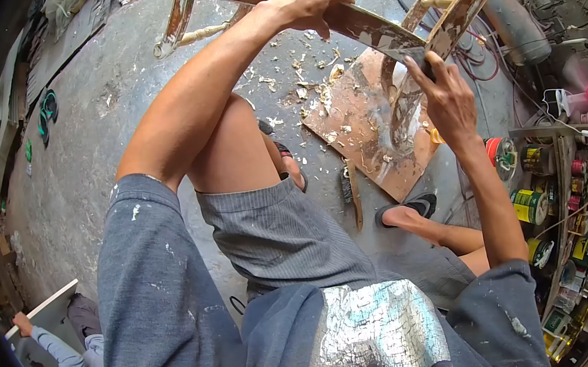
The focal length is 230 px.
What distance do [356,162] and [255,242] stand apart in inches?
19.90

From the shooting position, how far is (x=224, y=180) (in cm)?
24.3

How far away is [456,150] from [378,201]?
49.0 centimetres

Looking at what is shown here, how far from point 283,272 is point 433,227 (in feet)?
1.55

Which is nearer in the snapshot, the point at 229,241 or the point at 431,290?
the point at 229,241

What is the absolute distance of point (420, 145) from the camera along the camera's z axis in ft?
2.36

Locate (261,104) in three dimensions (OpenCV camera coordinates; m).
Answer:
(-0.106, -0.249, 0.692)

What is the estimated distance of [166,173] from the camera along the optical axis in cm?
17.0

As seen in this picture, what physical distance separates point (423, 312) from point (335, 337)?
0.369 feet

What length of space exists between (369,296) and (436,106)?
0.995 feet

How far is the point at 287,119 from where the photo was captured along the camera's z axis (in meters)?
0.70

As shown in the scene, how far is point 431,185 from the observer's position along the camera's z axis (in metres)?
0.77

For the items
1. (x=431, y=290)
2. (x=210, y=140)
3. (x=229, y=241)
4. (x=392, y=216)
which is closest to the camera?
(x=210, y=140)

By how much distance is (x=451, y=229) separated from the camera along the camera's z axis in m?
0.50

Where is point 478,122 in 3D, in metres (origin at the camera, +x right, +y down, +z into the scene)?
(0.825, -0.271, 0.749)

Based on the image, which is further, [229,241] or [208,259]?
[208,259]

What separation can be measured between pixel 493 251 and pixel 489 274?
0.125 ft

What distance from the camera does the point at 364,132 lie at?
698 millimetres

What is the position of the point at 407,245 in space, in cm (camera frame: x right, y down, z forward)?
(42.9, 24.4, 77.2)

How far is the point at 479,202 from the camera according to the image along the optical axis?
26.1cm

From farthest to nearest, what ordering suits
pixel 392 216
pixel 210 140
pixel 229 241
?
1. pixel 392 216
2. pixel 229 241
3. pixel 210 140

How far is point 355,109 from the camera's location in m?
0.69
